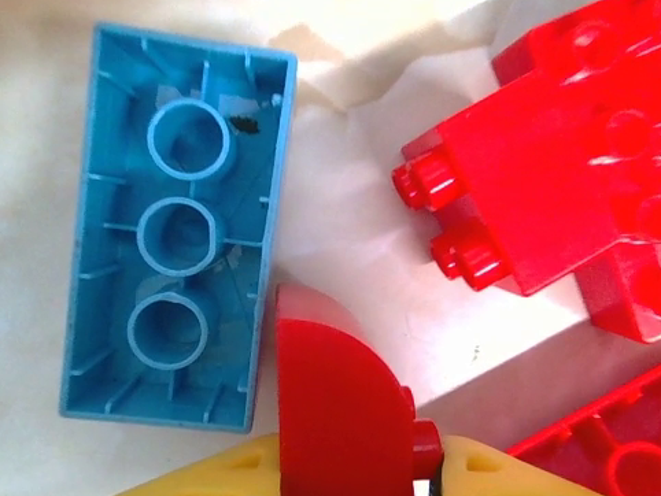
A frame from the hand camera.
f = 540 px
Operator: From the camera, how far is the red rounded brick at pixel column 333, row 414?
Robot: That's 7.3 centimeters.
Operator: From the camera, how far is the upside-down blue brick at pixel column 174, row 222?
Robot: That's 10.4 centimeters.
Operator: From the camera, how far is pixel column 590, row 74?
Robot: That's 9.3 centimeters.
Operator: From the camera, how far is pixel column 98, row 40?
Robot: That's 9.1 centimeters.
Operator: From the camera, how far is pixel column 54, row 13?
Robot: That's 10.8 centimeters.
Operator: From the camera, how far is pixel column 410, row 310?
Robot: That's 11.6 centimeters.
Operator: I want to know how far pixel column 54, row 13 is from the red rounded brick at pixel column 333, row 414.
Robot: 9.4 centimeters
Operator: Depth of pixel column 620, row 204 from the viewer?
Robot: Roughly 9.6 centimeters from the viewpoint.
